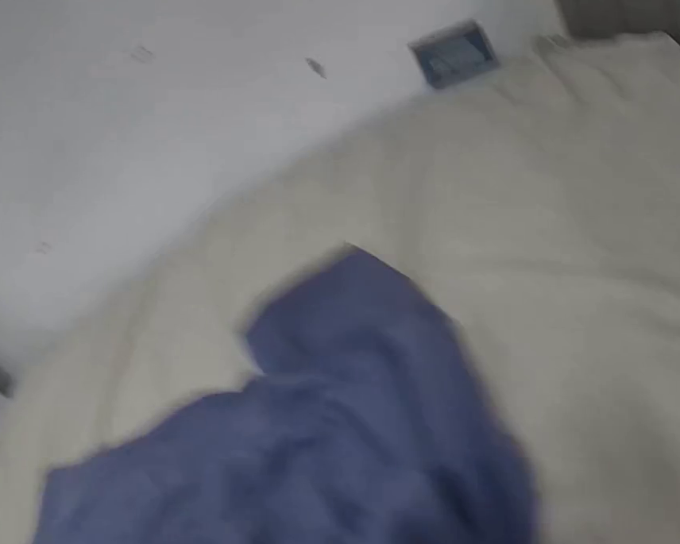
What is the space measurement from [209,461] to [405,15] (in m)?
1.061

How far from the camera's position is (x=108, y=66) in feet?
3.454

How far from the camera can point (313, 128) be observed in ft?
3.805

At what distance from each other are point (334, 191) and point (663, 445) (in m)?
0.621

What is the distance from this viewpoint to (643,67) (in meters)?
0.513

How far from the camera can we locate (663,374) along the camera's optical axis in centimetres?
21.8

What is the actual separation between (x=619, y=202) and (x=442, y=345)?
0.210 m

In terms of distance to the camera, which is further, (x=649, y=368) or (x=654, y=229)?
(x=654, y=229)

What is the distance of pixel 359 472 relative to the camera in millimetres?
277

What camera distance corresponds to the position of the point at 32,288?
4.482 ft

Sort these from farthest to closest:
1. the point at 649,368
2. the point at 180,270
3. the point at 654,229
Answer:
1. the point at 180,270
2. the point at 654,229
3. the point at 649,368

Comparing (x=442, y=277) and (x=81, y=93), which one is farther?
(x=81, y=93)

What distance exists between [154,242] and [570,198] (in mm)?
1192

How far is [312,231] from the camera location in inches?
25.80

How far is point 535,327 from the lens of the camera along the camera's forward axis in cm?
30.2

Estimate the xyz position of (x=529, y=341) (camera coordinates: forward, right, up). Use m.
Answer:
(0.297, 0.133, -0.045)

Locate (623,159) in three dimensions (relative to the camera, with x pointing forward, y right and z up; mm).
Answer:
(389, 270, 130)

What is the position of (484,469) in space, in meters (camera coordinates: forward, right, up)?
(0.230, 0.083, -0.111)

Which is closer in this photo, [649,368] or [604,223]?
[649,368]

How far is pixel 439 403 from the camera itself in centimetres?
28.0

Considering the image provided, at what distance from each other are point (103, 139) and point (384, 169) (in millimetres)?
876

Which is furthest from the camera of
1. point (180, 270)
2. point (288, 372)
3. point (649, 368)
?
point (180, 270)

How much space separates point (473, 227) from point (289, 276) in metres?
0.245
